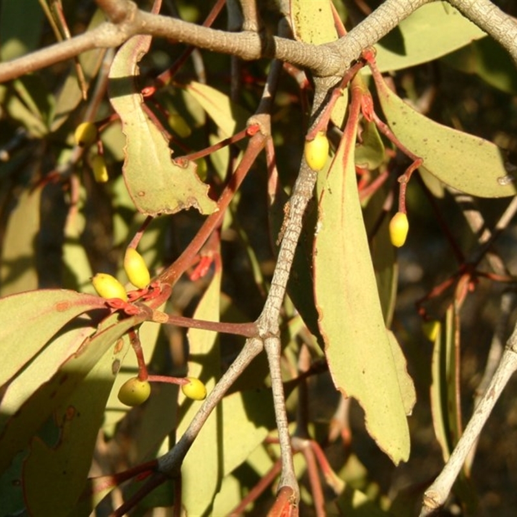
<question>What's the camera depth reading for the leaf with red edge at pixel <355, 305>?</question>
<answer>Estimated at 32.0 cm.</answer>
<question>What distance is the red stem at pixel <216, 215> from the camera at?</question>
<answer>Maybe 34.3 cm.</answer>
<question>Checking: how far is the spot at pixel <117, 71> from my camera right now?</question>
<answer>The spot at pixel <117, 71> sits about 33.5 cm away.</answer>
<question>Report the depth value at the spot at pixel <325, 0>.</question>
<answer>34.8 cm or so.</answer>
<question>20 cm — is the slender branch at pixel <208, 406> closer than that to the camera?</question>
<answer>no</answer>
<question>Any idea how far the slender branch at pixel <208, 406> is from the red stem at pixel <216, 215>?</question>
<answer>roughly 5.5 cm</answer>
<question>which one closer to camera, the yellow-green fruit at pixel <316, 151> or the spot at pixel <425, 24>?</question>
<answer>Closer: the yellow-green fruit at pixel <316, 151></answer>
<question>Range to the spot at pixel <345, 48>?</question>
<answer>32.4 cm from the camera.</answer>
